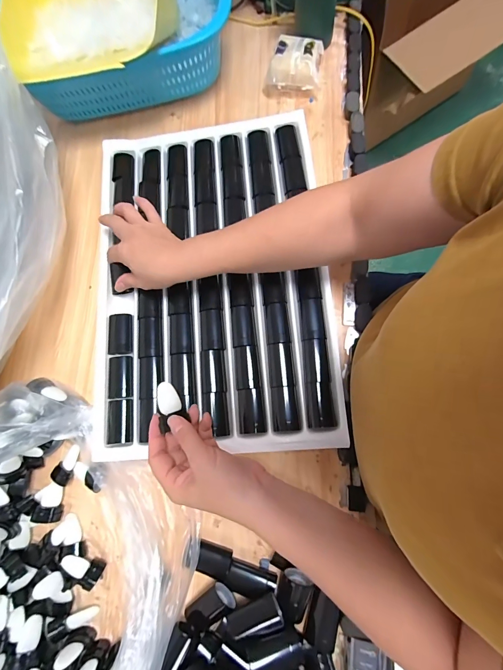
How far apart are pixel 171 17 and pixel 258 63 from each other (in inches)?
6.33

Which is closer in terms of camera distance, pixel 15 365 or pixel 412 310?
pixel 412 310

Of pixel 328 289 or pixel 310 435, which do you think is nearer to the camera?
pixel 310 435

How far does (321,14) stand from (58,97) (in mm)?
486

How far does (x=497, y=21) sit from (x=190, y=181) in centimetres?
100.1

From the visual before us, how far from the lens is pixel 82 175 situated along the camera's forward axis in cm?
55.7

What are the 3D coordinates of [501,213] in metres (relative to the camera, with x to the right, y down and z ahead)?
(0.149, -0.072, 0.189)

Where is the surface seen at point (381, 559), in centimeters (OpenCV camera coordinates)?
(11.2, 19.4, 27.4)

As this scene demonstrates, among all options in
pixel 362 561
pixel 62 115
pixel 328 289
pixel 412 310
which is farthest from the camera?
pixel 62 115

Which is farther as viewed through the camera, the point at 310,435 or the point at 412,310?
the point at 310,435

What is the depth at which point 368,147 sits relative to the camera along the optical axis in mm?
1252

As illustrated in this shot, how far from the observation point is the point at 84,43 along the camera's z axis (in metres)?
0.512

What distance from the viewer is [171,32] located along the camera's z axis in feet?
1.794

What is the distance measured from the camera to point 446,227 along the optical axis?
0.266 meters

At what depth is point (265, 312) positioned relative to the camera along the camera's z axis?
1.453ft

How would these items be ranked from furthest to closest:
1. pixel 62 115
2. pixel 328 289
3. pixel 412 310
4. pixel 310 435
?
pixel 62 115 > pixel 328 289 > pixel 310 435 > pixel 412 310

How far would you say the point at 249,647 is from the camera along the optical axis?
0.351 meters

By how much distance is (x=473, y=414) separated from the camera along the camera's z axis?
17.6 centimetres

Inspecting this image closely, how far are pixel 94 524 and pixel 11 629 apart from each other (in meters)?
0.127

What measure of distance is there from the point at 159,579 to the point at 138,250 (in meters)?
0.389

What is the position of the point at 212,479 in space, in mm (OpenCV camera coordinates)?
(-35, 129, 282)

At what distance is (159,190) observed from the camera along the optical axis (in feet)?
1.684

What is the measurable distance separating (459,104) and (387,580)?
169.1 cm
